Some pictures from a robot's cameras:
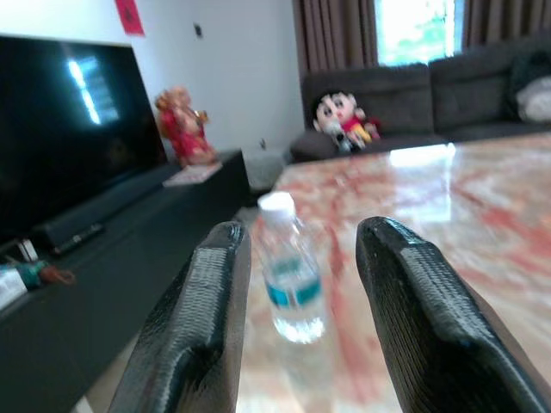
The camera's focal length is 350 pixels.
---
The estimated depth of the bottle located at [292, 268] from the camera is 12.1 in.
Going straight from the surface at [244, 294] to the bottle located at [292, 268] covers 9.1 in.
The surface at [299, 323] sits 12.8 in from the camera.
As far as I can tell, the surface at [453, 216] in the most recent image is 19.9 in from the camera.
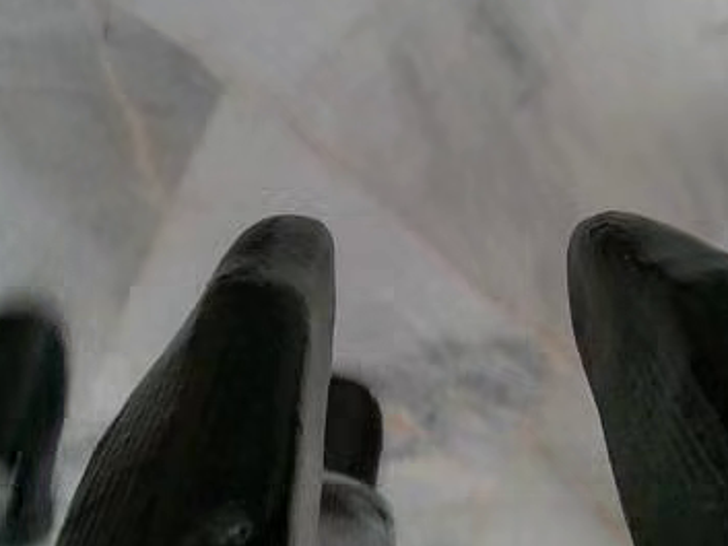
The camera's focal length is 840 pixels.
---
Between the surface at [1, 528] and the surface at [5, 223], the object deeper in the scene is the surface at [5, 223].
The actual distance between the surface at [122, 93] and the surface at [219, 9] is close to 4.3 in.
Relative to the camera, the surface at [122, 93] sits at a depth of 27.1 in.
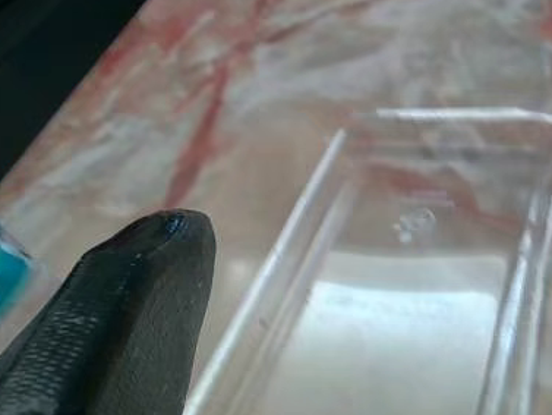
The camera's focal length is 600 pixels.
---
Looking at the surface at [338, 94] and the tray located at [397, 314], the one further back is the surface at [338, 94].
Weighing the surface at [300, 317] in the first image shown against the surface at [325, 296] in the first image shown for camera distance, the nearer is the surface at [300, 317] in the first image shown.
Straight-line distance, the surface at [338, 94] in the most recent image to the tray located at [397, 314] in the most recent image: 6.2 in.
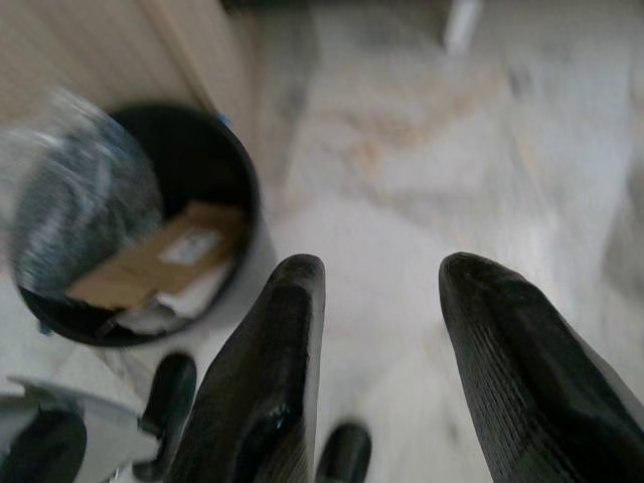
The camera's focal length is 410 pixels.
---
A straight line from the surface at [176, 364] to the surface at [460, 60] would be 30.1 in long.
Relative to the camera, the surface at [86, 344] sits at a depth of 16.5 in.
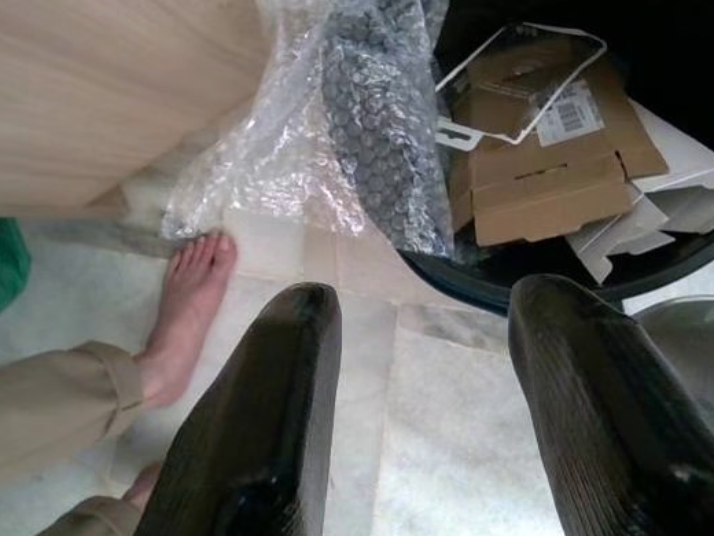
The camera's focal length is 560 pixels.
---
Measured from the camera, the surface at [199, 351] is 29.0 in away.
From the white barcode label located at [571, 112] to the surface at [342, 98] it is 8.2 in.
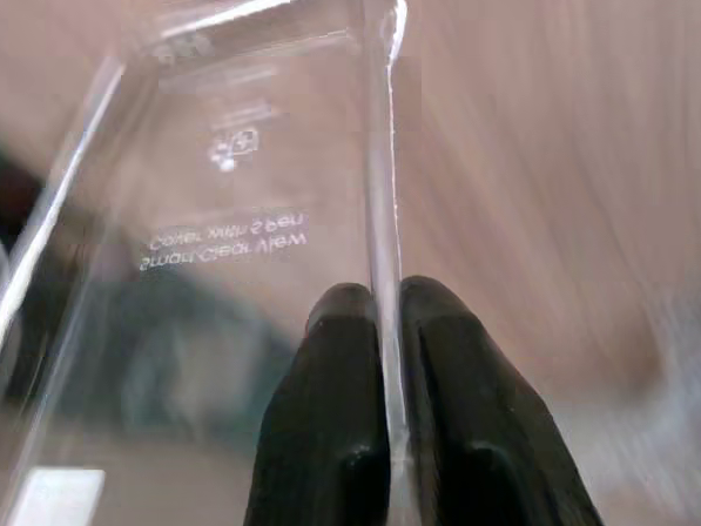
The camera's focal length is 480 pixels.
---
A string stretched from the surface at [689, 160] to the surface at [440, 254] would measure 7.6 in.
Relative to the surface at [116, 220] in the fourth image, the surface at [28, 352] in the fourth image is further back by 6.5 in.
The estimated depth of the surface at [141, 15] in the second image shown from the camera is 27.2 in.
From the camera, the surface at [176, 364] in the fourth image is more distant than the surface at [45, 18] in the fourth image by 7.6 in.
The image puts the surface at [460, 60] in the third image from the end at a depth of 32.2 in.
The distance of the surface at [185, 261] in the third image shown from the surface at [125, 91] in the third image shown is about 14.8 in.
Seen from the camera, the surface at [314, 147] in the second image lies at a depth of 26.8 in.
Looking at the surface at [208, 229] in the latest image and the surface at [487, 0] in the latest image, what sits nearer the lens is the surface at [208, 229] in the latest image.
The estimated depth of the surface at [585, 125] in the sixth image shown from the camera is 12.4 in.
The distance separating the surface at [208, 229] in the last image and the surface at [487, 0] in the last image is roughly 8.1 in.
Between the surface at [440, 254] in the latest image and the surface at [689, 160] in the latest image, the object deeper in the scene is the surface at [440, 254] in the latest image.
